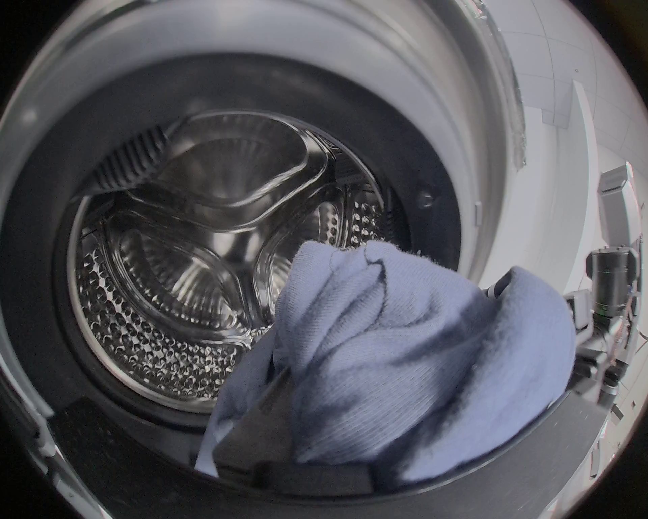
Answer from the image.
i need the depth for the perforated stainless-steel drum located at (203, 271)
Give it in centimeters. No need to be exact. 29 centimeters
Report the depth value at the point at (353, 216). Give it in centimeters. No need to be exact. 37 centimeters
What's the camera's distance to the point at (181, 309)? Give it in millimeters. 294 millimeters
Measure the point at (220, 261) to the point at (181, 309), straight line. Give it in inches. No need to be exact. 6 inches
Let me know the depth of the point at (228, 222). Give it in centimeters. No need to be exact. 27 centimeters
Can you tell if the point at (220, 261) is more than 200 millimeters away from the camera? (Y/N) Y
